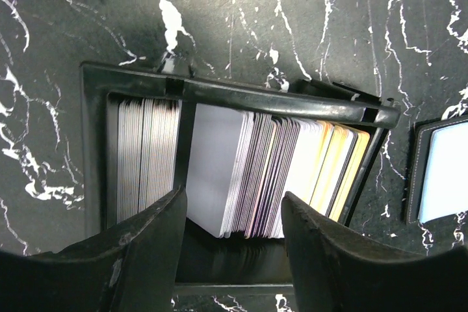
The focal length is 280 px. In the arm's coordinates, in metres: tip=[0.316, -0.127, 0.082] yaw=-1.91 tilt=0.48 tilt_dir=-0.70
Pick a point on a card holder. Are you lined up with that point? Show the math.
Card holder: pixel (426, 129)
Where the gripper would land: (226, 175)
Error right in the image ≈ 0.172 m
Error up in the image ≈ 0.006 m
Image right, in the arm's axes = (cos(yaw), sin(yaw)) = (cos(-1.91), sin(-1.91)) = (-0.333, -0.943)
Image up, in the arm's axes = (-sin(yaw), cos(yaw)) = (0.943, -0.333)
Move = error right × image right + error up × image up = 0.172 × (-0.333, -0.943) + 0.006 × (0.943, -0.333) = (-0.052, -0.164) m
New position = tip + move = (0.316, -0.127) + (-0.052, -0.164) = (0.264, -0.291) m
Length of the move = √((-0.052)² + (-0.164)²) = 0.172 m
Lined up (within 0.02 m)? 0.172 ≥ 0.02, so no
